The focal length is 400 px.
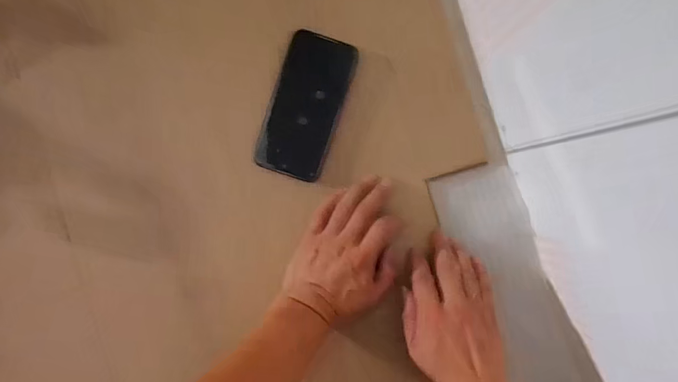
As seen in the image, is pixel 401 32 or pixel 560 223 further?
pixel 401 32

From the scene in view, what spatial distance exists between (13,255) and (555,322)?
2.241 feet

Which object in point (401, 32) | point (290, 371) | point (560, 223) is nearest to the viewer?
point (290, 371)

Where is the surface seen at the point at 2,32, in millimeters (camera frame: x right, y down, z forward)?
(-375, -177, 444)

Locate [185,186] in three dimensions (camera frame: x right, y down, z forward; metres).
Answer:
(-0.177, -0.005, 0.458)

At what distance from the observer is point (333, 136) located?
455 mm

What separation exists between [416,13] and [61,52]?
399 millimetres

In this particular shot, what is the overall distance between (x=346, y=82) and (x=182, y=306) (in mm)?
317

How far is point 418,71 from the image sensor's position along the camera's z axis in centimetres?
44.3

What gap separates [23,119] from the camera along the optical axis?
44.7 centimetres

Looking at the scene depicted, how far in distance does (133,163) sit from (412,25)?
350 millimetres

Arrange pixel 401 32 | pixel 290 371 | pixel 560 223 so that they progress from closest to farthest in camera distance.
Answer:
1. pixel 290 371
2. pixel 560 223
3. pixel 401 32

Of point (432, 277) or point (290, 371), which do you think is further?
point (432, 277)

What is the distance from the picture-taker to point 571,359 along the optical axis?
50.9 cm

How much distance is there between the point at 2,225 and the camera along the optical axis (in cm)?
47.1

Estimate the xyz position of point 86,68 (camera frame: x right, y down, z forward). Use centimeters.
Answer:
(-28.1, -13.6, 44.4)

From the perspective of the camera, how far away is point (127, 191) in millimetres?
457

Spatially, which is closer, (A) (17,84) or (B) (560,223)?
(B) (560,223)

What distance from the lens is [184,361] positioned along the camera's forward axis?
1.494 ft

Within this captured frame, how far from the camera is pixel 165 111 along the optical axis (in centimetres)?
46.1

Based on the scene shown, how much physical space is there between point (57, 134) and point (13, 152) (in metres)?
0.065

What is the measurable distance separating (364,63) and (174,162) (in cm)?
24.5

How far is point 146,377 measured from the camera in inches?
18.17
